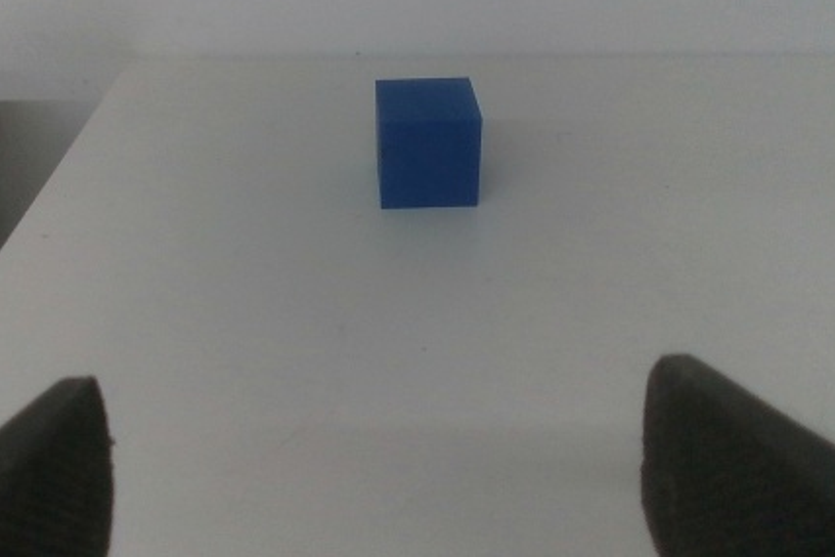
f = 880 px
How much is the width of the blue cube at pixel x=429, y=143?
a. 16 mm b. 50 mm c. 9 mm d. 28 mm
b.
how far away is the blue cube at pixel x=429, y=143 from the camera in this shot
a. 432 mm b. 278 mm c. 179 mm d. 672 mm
a.
